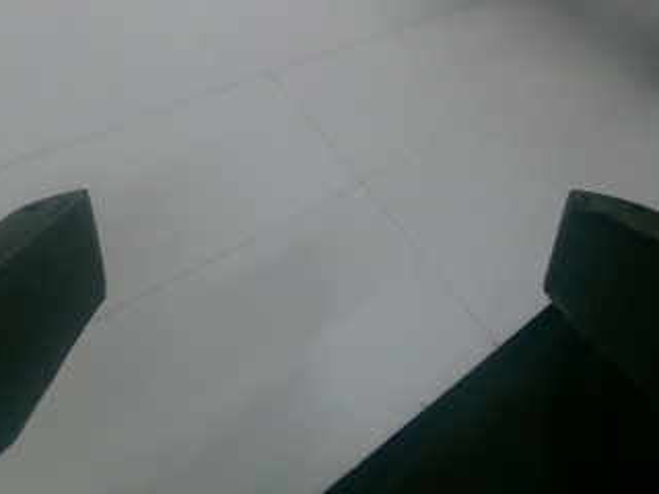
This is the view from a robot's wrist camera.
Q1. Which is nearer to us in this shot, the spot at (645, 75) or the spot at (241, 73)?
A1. spot at (241, 73)

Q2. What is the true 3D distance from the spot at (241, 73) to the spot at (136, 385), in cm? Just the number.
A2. 18.8

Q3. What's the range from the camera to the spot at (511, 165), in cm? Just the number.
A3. 28.1

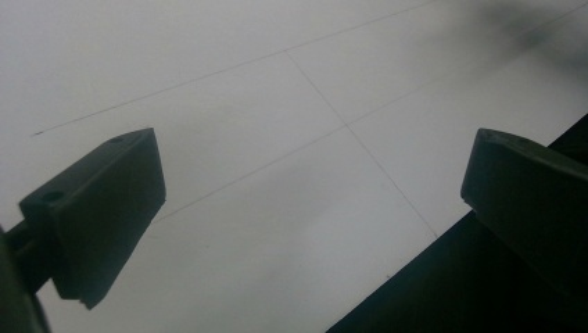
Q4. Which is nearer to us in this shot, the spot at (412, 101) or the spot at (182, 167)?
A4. spot at (182, 167)

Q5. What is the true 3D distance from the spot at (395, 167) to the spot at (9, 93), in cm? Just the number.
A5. 28.2

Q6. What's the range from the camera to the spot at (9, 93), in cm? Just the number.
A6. 20.6

